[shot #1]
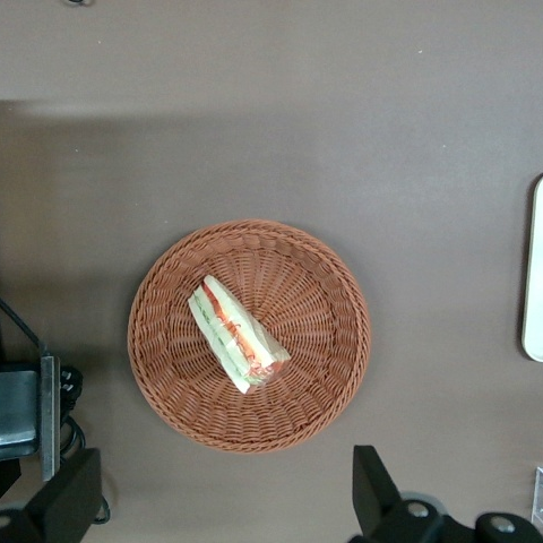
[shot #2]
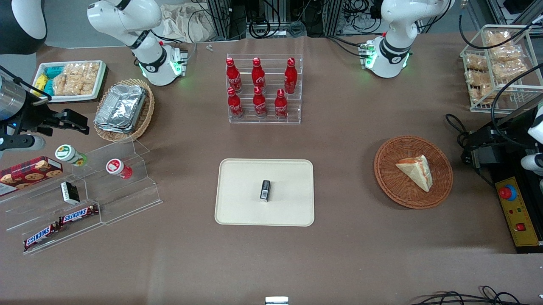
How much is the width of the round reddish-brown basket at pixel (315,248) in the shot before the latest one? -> 11.5 inches
